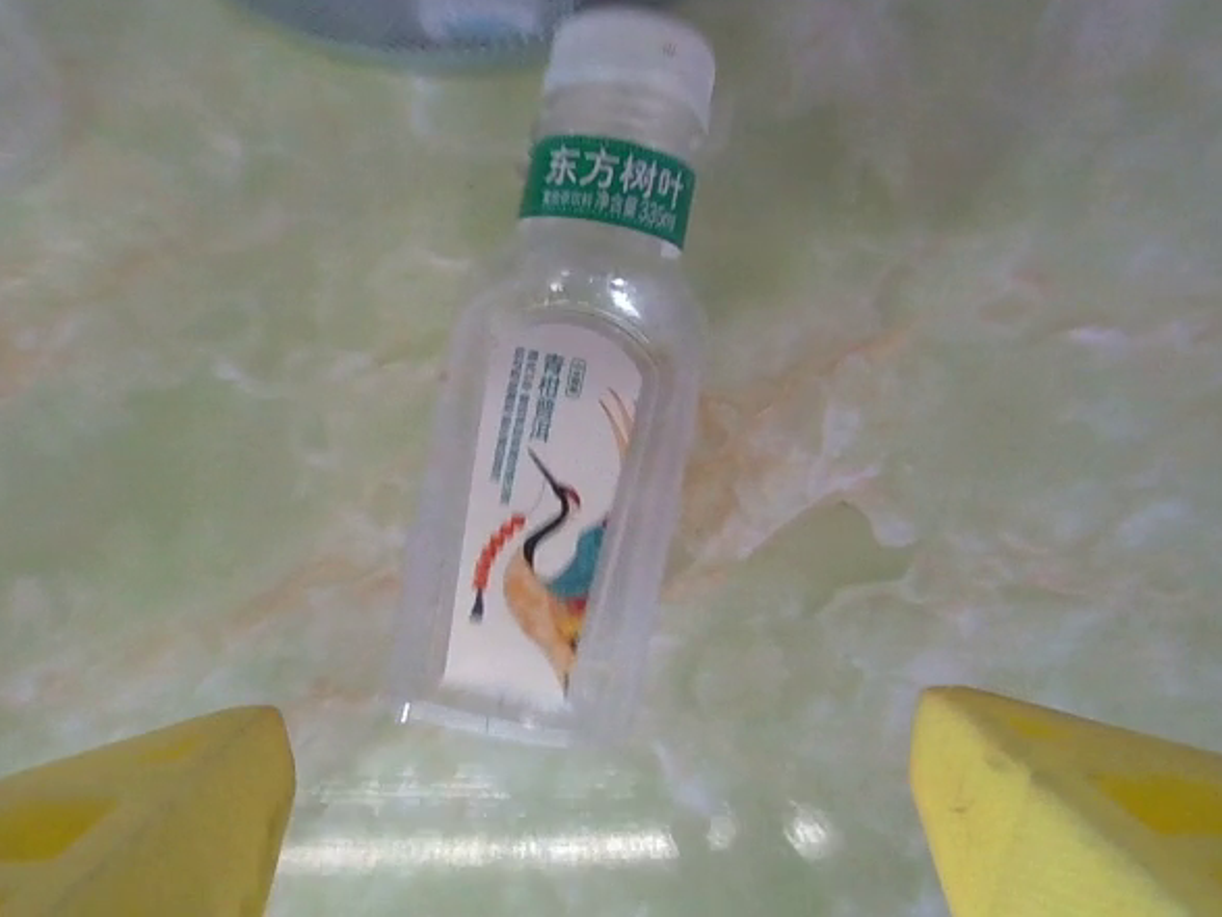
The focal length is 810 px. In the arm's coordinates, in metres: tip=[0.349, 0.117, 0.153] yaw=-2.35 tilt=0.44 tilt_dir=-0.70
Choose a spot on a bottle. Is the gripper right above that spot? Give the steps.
Bottle: pixel (562, 437)
Where the gripper would land: (611, 595)
Error right in the image ≈ -0.009 m
Error up in the image ≈ 0.033 m
Image right, in the arm's axes = (cos(yaw), sin(yaw)) = (cos(-2.35), sin(-2.35)) = (-0.703, -0.711)
Image up, in the arm's axes = (-sin(yaw), cos(yaw)) = (0.711, -0.703)
Move = error right · image right + error up · image up = -0.009 · (-0.703, -0.711) + 0.033 · (0.711, -0.703) = (0.030, -0.017) m
New position = tip + move = (0.349, 0.117) + (0.030, -0.017) = (0.379, 0.100) m
Length of the move = √(0.030² + (-0.017)²) = 0.034 m
Lined up (within 0.02 m)? 0.034 ≥ 0.02, so no
